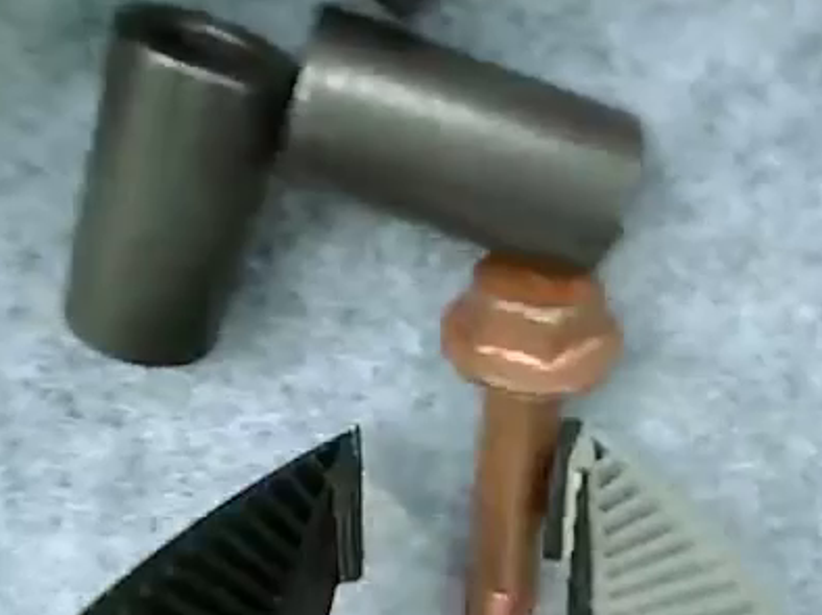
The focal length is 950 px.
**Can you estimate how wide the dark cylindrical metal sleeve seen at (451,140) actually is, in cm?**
1.5

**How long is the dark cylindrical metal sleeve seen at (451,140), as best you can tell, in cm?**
3.1

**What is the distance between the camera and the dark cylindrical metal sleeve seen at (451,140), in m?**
0.084

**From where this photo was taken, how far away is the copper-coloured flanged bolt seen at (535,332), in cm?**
9.6

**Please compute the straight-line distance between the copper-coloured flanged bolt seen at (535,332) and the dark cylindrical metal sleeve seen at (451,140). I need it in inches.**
0.9

